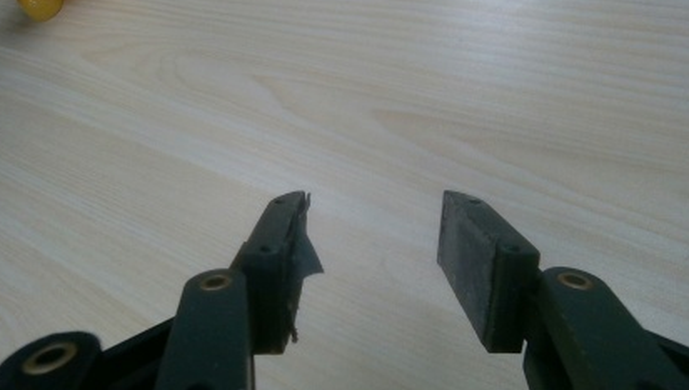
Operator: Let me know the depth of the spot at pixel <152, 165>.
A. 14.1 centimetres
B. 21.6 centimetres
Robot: B
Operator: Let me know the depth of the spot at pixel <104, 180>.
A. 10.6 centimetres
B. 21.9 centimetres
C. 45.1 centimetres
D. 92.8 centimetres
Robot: B
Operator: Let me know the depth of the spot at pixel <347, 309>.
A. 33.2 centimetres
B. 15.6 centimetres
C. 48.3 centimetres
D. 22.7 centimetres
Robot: B
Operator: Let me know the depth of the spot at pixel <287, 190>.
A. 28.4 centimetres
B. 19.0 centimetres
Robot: B
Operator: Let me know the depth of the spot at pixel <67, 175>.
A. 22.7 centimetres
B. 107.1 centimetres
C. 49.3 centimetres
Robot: A
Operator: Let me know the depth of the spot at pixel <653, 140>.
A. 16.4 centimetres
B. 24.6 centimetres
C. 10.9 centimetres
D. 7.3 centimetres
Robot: A
